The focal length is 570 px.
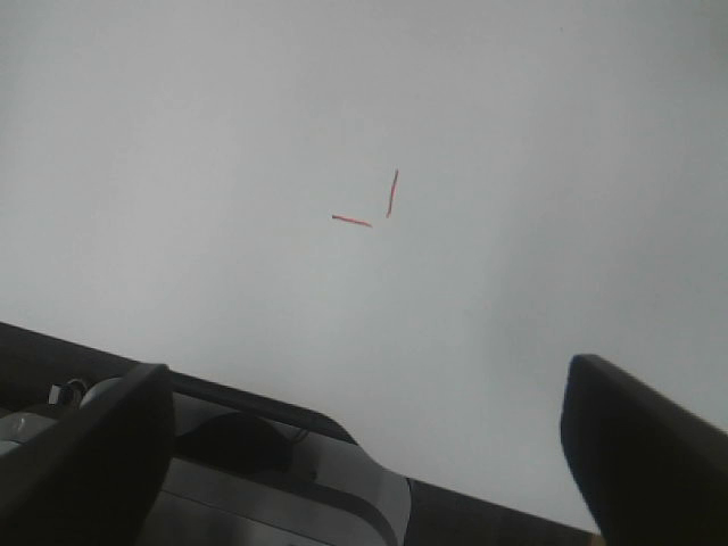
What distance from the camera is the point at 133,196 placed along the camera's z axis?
0.416 metres

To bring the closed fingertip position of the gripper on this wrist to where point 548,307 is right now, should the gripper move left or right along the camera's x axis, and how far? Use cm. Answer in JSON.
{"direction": "right", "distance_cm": 11.5}

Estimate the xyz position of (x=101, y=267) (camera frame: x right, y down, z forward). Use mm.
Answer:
(-192, 11, 420)

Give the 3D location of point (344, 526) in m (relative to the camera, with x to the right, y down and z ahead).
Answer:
(-0.019, 0.259, 0.544)

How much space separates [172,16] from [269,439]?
54.0 cm

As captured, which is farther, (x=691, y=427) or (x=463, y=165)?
(x=463, y=165)

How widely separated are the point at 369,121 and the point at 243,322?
0.163 meters

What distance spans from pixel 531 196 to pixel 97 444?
319mm

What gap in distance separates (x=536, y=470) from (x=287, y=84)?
11.80 inches

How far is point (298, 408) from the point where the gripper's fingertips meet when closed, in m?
0.288

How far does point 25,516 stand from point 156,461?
0.041m

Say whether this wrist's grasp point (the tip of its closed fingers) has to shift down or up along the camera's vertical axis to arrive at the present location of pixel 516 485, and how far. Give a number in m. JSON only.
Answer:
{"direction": "down", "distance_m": 0.112}

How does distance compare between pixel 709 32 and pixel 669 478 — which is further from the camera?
pixel 709 32

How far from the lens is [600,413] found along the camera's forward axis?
0.105 metres

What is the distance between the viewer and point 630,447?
9.5 cm

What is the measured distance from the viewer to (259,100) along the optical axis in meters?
0.398

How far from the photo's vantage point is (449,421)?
1.193 feet

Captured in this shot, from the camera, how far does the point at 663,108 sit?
1.128 ft

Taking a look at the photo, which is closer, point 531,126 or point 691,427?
point 691,427

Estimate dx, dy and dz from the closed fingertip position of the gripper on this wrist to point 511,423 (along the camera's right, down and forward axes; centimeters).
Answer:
(9.2, 7.5, 23.7)

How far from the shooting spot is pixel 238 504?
563 mm

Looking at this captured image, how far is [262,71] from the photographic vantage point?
0.398 metres

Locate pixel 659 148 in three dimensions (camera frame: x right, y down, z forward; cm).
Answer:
(17.7, -6.3, 34.5)

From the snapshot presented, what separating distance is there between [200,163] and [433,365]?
0.706 feet

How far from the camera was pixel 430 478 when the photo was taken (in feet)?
1.202
